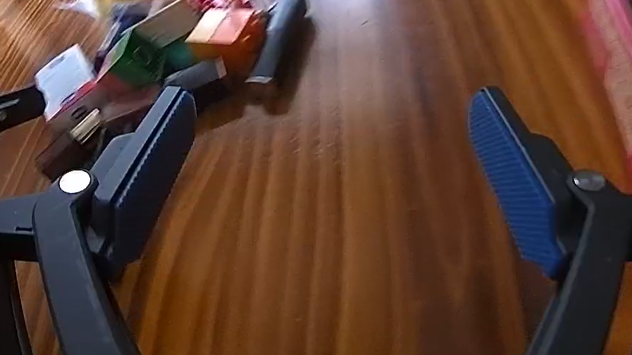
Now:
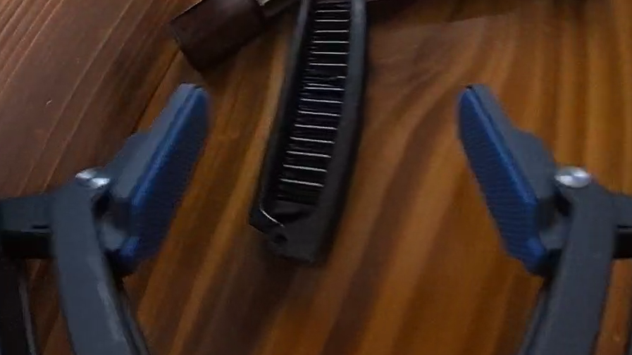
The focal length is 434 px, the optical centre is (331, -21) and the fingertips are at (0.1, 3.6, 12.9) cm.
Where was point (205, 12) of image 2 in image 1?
[50, 150]
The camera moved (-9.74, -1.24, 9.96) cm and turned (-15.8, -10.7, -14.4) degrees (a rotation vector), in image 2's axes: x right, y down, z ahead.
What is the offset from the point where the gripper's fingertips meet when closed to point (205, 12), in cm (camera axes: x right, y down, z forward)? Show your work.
In image 1: (50, 150)
Lens distortion: too large to triangulate
Estimated depth ≈ 16.6 cm
Right of the camera ≈ -5.0 cm
Down from the camera ≈ 1.3 cm
Offset = (right, down, depth) - fingertips = (-5.0, 1.3, 16.6) - (0.1, 3.6, 12.9) = (-5.1, -2.3, 3.7) cm
Would closing now pinch that exact spot? no
